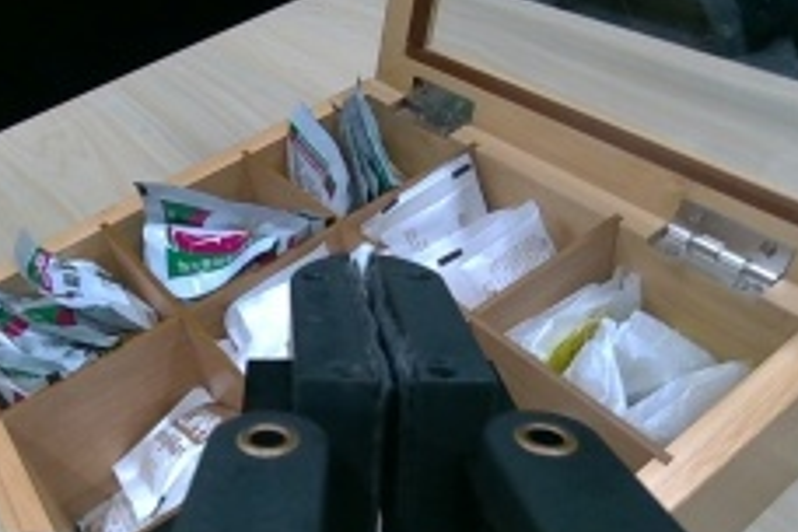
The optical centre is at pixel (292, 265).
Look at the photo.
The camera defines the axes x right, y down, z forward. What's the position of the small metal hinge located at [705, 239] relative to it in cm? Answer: (13.6, -0.8, 25.0)
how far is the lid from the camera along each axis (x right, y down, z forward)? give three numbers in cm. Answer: (12.5, -5.8, 27.2)
